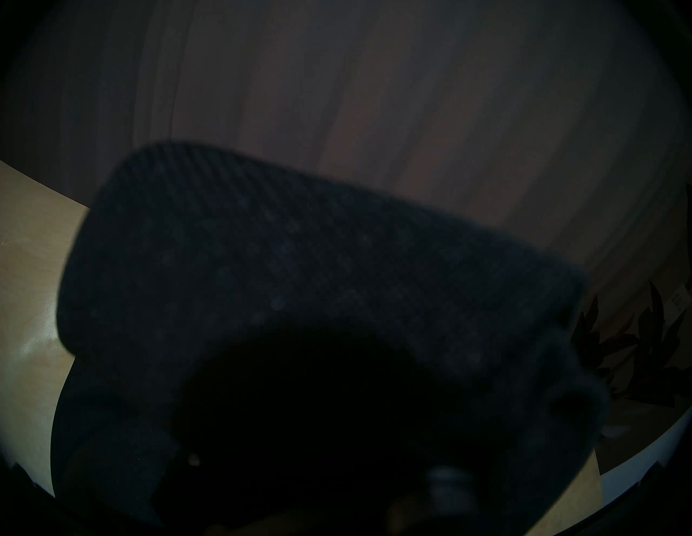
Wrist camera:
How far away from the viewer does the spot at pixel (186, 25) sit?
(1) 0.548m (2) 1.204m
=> 1
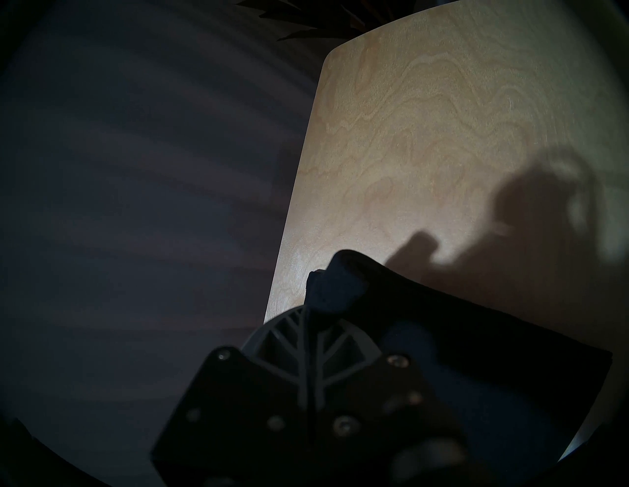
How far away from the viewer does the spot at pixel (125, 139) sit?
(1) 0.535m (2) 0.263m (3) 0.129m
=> 1
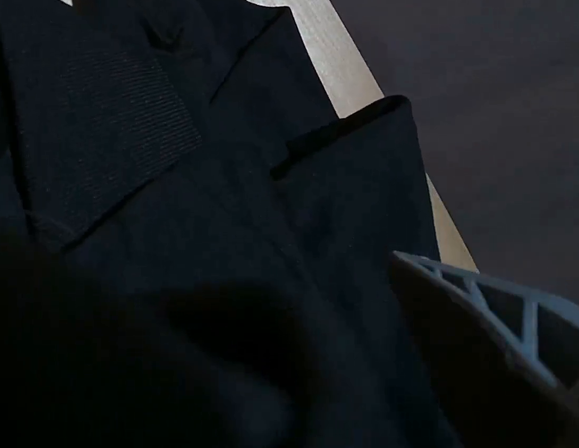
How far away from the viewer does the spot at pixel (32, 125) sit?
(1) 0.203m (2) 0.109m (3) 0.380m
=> 2
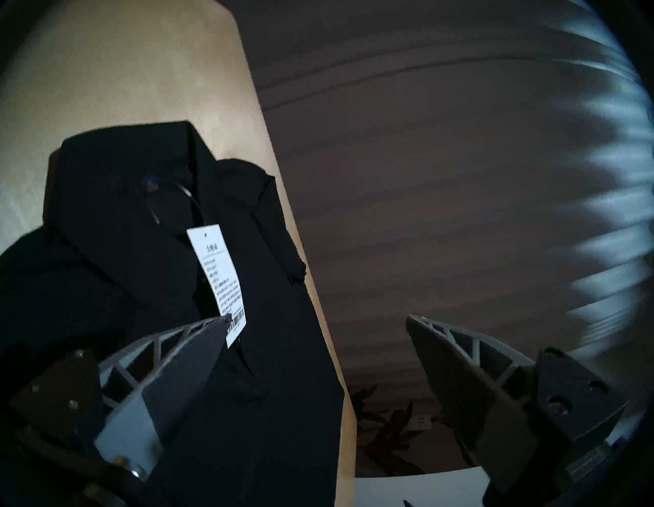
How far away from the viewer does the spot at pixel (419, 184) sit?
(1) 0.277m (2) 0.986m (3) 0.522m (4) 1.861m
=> 2
